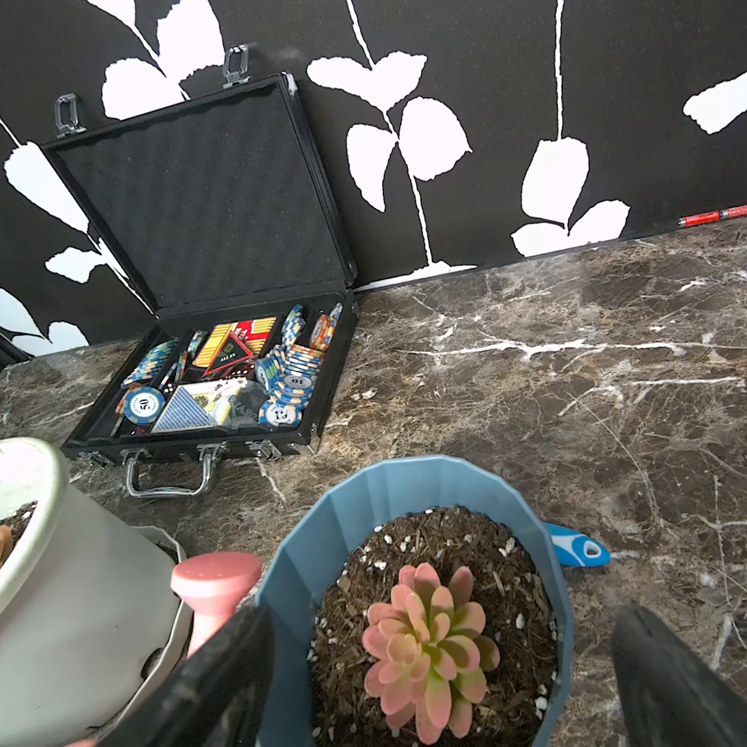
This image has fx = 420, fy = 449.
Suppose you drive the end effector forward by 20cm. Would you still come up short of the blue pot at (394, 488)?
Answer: no
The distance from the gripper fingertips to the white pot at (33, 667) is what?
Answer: 28.2cm
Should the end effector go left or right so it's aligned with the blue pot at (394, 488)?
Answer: left
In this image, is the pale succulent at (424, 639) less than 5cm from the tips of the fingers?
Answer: no
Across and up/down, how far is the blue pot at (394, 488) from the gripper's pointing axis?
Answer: left: 2.4cm, down: 6.2cm
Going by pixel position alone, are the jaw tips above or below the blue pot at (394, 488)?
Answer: below
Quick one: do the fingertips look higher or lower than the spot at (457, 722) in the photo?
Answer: higher
